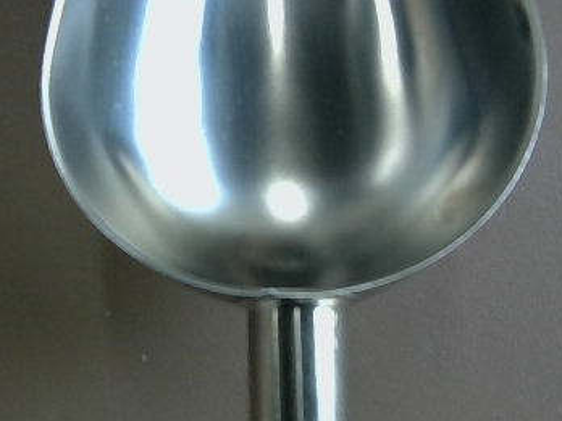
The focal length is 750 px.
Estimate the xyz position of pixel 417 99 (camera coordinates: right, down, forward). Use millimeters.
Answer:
(26, -21, 144)

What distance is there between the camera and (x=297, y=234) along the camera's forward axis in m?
0.135

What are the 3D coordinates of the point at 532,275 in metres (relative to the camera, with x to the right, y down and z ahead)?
(0.069, 0.018, 0.209)

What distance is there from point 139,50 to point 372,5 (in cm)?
4.6

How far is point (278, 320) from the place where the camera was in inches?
4.42

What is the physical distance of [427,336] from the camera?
0.207 m

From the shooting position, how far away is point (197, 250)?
0.132 meters

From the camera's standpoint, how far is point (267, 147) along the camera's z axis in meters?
0.140

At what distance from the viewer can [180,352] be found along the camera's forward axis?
0.668ft

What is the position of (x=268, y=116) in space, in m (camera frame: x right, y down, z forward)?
(-0.002, -0.018, 0.141)

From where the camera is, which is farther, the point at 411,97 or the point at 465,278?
the point at 465,278

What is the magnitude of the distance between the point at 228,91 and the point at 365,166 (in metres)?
0.030

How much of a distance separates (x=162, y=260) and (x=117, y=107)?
0.031m

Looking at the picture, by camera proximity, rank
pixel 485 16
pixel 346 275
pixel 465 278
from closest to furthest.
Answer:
pixel 346 275 → pixel 485 16 → pixel 465 278

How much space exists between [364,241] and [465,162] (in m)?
0.025

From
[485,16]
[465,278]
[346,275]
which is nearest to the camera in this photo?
[346,275]

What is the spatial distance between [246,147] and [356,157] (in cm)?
2.1

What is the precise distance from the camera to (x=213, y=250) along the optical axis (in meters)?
0.133

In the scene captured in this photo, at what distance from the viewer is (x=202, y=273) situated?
13.0 centimetres

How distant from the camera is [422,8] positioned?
0.150m

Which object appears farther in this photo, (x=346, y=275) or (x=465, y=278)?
(x=465, y=278)

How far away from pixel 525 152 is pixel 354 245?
1.41 inches

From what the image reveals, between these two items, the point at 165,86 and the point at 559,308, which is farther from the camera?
the point at 559,308
